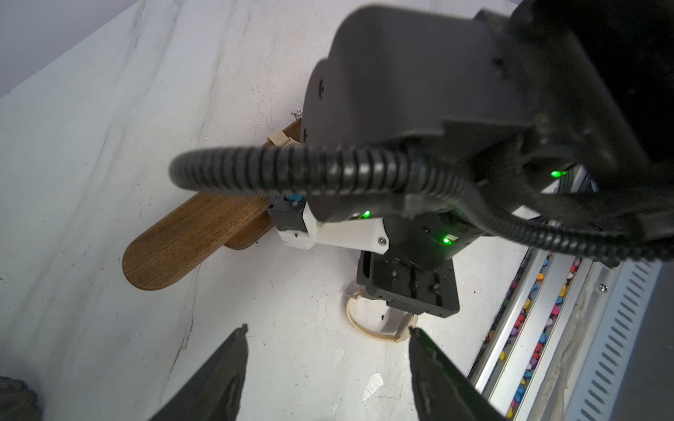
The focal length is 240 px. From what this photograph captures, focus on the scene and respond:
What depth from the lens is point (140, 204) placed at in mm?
306

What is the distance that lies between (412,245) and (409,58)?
0.386 feet

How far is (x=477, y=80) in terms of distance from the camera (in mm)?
67

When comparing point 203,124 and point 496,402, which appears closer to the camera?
point 496,402

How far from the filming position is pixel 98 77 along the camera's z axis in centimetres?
35.9

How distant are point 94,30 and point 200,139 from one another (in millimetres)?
276

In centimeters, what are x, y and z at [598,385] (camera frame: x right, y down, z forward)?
(29.9, 18.7, 26.4)

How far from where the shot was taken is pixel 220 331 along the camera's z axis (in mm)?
268

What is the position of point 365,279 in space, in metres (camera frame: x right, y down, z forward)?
(0.026, 0.052, 0.182)

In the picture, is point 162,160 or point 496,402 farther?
point 162,160

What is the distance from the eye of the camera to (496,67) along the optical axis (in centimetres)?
7.2

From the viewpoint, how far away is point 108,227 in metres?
0.296

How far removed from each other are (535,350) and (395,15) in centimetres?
37.2

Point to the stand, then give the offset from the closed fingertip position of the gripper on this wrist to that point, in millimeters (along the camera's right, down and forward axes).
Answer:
(190, 241), offset (-127, -22, 117)

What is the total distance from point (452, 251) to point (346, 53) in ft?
0.421

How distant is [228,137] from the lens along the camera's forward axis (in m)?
0.337

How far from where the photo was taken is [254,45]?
0.387 meters

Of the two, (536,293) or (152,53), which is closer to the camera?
(536,293)
